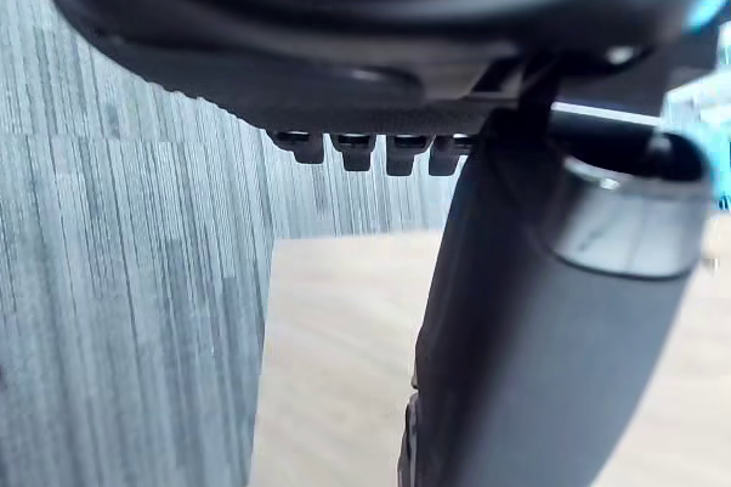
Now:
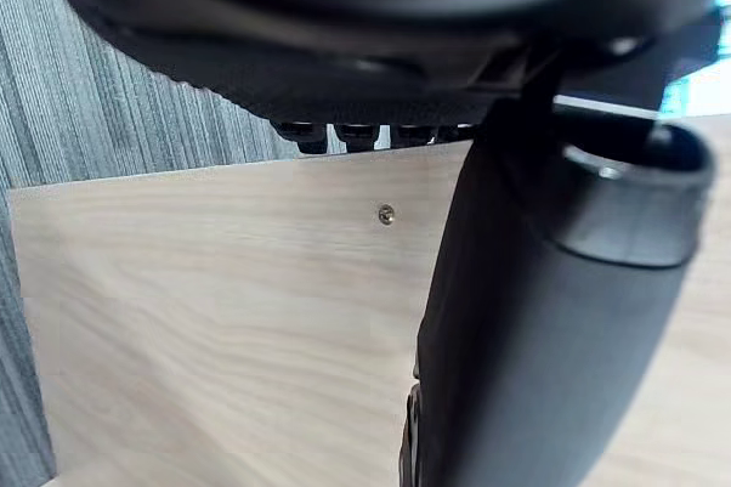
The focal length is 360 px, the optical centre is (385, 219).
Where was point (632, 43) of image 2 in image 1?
on the gripper
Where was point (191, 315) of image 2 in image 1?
hidden
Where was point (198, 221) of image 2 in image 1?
hidden
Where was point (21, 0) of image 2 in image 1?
hidden
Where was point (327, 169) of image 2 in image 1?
hidden
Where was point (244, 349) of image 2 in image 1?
hidden
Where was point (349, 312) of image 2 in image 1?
hidden
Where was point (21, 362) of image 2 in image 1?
[232, 381]
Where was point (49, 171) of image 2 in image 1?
[277, 229]
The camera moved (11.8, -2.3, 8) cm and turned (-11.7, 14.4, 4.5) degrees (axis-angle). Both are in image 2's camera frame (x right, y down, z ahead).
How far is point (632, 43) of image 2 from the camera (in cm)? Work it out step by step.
Same point in image 1: it moves with the camera, so can't triangulate
Depth by eye ≈ 4.2 cm
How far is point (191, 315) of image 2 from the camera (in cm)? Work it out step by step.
Same point in image 1: hidden, so can't triangulate
Depth by eye ≈ 28.2 cm
